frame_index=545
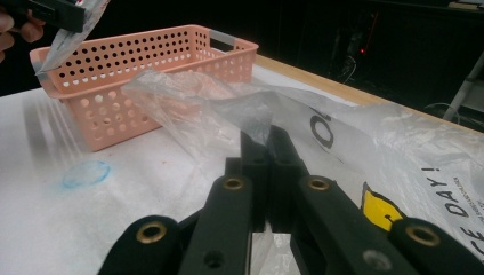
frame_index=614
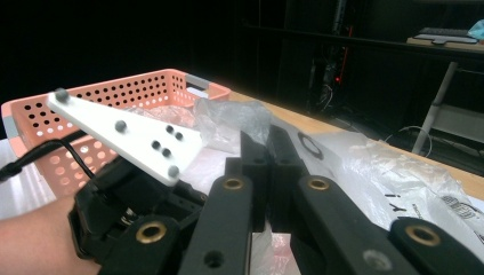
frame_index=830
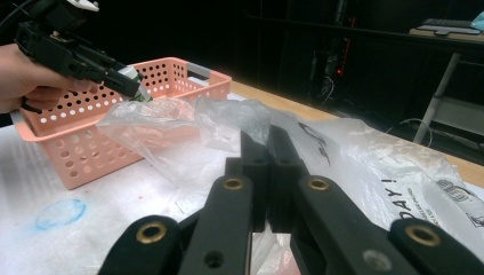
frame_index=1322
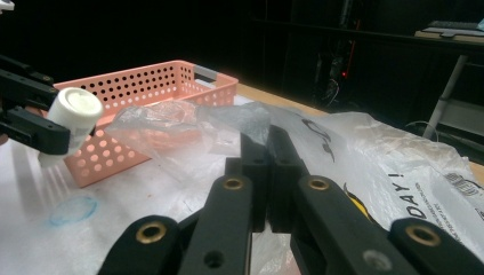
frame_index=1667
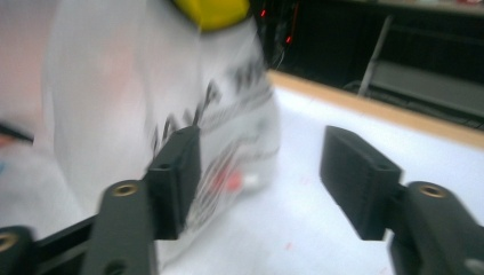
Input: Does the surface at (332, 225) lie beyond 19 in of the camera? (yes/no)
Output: No.
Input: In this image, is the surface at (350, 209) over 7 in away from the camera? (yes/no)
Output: No.
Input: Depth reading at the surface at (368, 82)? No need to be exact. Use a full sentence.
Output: The camera is separated from the surface at (368, 82) by 59 in.
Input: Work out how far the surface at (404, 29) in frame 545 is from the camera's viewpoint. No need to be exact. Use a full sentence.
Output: Looking through the camera, the surface at (404, 29) in frame 545 is about 59 in away.
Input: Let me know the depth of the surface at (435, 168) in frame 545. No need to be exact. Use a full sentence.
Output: Seen from the camera, the surface at (435, 168) in frame 545 lies at a depth of 10 in.
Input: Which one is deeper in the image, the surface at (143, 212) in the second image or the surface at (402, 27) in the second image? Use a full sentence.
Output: Between the surface at (402, 27) in the second image and the surface at (143, 212) in the second image, the object deeper in the scene is the surface at (402, 27) in the second image.
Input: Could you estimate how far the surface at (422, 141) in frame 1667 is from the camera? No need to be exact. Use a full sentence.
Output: Relative to the camera, the surface at (422, 141) in frame 1667 sits at a depth of 13 in.
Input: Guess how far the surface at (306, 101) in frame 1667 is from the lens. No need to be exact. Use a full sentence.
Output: The z-distance from the camera to the surface at (306, 101) in frame 1667 is 16 in.
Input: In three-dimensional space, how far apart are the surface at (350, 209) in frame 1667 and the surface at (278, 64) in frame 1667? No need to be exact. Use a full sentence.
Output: As the crow flies, the surface at (350, 209) in frame 1667 to the surface at (278, 64) in frame 1667 is 78 in.
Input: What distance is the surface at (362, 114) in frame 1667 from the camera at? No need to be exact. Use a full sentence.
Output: Along the camera's viewing axis, the surface at (362, 114) in frame 1667 is 15 in out.
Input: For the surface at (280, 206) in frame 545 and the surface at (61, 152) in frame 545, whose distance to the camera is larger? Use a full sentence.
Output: For the surface at (280, 206) in frame 545 versus the surface at (61, 152) in frame 545, the deeper object is the surface at (61, 152) in frame 545.
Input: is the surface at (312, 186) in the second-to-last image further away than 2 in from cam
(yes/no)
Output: Yes.
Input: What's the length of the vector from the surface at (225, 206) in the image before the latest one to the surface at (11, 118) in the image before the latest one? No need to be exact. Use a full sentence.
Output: Between the surface at (225, 206) in the image before the latest one and the surface at (11, 118) in the image before the latest one, the distance is 7 in.
